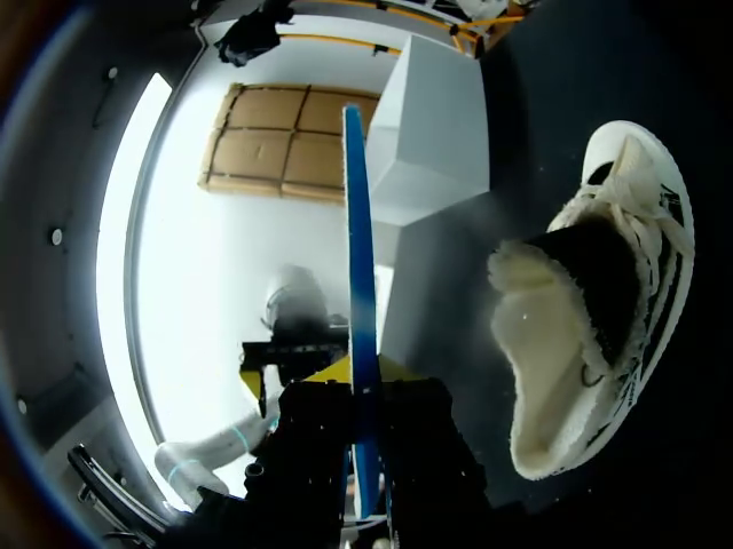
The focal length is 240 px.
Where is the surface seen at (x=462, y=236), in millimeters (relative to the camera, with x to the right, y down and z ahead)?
(148, -55, 356)

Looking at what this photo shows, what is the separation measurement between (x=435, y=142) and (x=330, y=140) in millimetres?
1238

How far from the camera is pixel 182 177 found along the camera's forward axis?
125.1cm

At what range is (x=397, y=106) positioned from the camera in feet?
1.561

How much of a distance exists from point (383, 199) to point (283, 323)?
29.6cm

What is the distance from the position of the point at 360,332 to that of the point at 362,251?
0.091 feet

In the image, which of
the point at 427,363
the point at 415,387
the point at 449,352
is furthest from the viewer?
the point at 427,363

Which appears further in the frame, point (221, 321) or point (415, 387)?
point (221, 321)

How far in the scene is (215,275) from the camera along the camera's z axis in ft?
4.382

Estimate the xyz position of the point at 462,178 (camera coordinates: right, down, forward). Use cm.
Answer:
(12.4, -12.0, 28.3)

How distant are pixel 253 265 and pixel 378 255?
0.777 meters

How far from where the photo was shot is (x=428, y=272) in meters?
0.457

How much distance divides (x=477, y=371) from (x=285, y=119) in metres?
1.604

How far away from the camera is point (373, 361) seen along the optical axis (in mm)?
78

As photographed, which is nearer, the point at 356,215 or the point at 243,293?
the point at 356,215

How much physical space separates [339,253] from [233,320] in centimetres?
81.8

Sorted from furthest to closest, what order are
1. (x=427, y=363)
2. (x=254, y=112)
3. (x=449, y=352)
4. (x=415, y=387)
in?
1. (x=254, y=112)
2. (x=427, y=363)
3. (x=449, y=352)
4. (x=415, y=387)

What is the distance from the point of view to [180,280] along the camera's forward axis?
4.220 ft

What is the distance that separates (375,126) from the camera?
0.613 metres

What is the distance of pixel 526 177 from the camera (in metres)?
0.218

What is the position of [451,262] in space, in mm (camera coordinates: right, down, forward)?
(137, -14, 377)

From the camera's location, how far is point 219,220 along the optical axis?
1.325m
